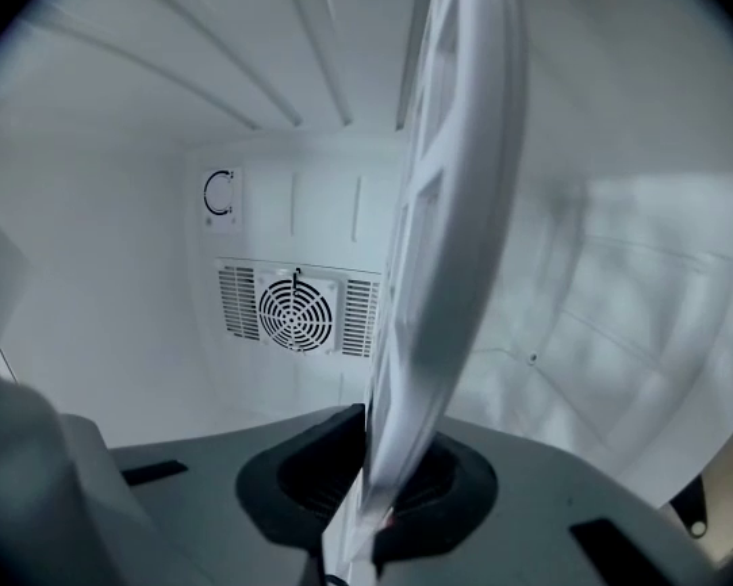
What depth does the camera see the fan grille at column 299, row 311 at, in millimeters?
Maybe 202 mm.
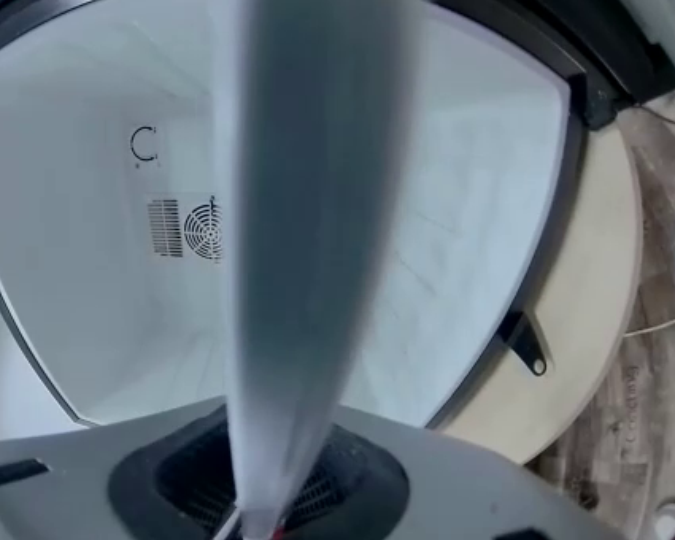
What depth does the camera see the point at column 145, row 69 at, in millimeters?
Maybe 115 mm.
